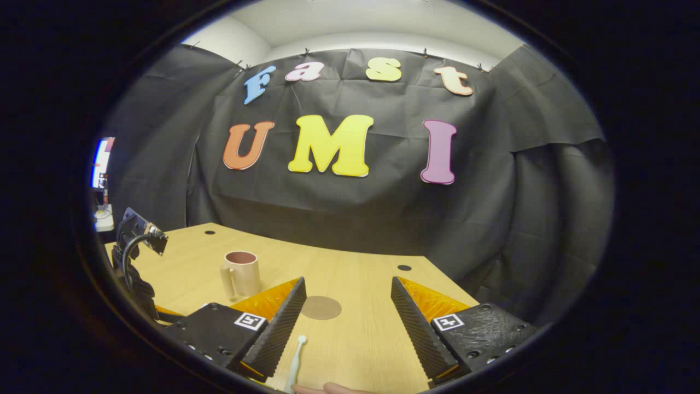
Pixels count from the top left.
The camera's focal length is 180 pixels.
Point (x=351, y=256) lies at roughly 69.4 centimetres from the camera.
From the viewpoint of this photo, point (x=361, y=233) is 73.7 centimetres away.
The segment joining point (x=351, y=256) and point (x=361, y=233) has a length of 11.6 centimetres.
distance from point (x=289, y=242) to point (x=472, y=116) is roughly 110.9 centimetres
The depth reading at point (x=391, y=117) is 69.3 centimetres.
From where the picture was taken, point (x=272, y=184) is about 75.8 centimetres away.
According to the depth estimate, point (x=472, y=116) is 60.3 centimetres from the camera.
